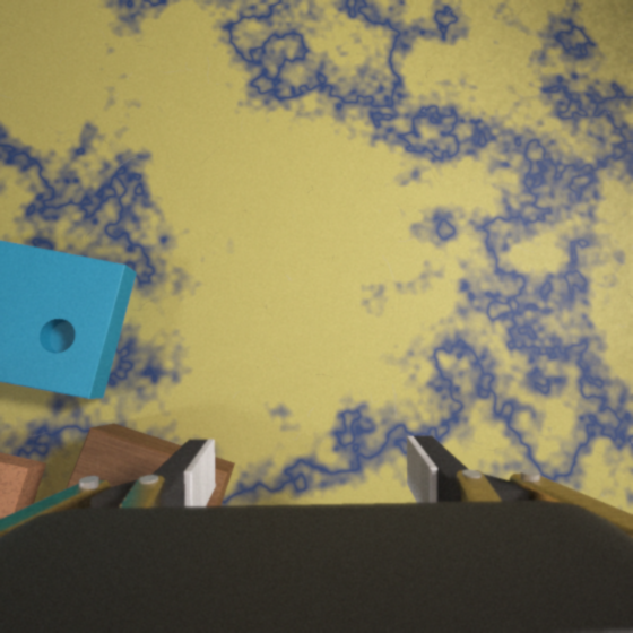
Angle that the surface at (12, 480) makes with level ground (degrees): 0
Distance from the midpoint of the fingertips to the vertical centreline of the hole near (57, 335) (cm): 12
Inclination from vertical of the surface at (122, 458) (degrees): 90
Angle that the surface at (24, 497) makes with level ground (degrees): 89
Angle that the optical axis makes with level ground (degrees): 80
